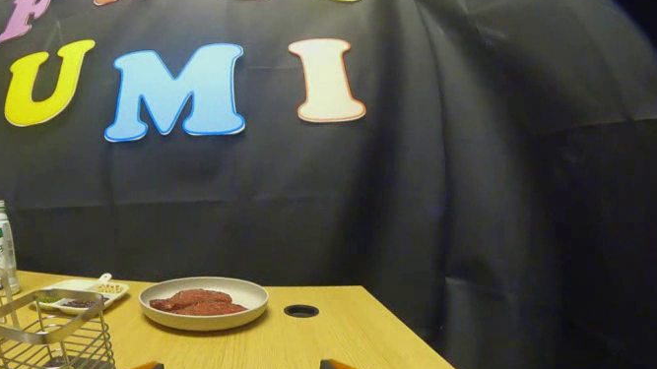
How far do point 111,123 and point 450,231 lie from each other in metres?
0.850

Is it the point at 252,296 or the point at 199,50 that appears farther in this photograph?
the point at 199,50

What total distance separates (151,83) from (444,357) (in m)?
1.020

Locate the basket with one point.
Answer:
(50, 346)

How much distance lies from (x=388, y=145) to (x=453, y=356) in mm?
578

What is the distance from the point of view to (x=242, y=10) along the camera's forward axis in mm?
777

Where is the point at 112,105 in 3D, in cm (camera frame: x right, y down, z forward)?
(-50.5, -25.3, 65.0)

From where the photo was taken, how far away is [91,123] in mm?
630

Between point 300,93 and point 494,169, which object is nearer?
point 494,169

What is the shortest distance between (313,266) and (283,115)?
40.5cm

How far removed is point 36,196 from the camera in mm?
563

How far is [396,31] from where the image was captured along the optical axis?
32.80 inches

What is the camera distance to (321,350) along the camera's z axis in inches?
12.19

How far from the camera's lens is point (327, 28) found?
0.820 metres

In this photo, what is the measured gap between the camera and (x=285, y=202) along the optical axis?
714mm

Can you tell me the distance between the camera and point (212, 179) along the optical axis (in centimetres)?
68.8

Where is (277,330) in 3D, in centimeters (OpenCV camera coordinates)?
(-5.9, 21.1, 36.8)

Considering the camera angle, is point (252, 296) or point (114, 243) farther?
point (114, 243)
